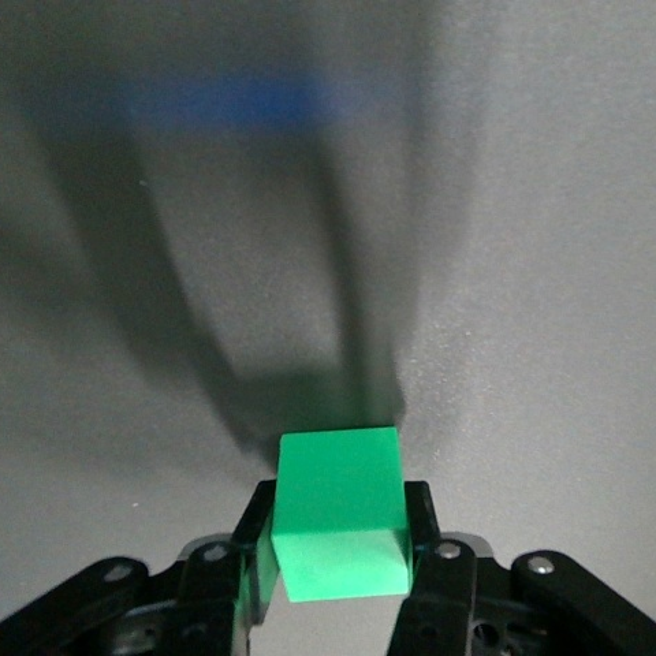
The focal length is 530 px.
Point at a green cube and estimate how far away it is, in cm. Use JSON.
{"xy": [339, 532], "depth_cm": 13.1}
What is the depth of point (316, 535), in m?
0.131
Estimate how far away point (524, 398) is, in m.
0.157
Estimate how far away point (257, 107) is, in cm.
10.0
